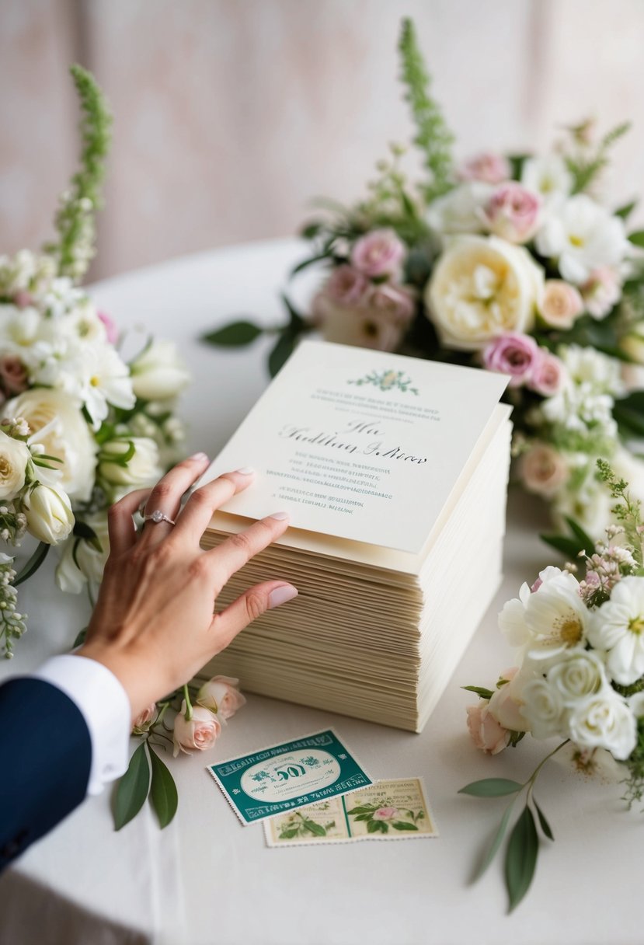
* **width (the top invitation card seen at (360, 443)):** 4.7 inches
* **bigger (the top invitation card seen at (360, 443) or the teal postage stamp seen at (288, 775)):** the top invitation card
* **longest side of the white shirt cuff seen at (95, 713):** 2.6 inches
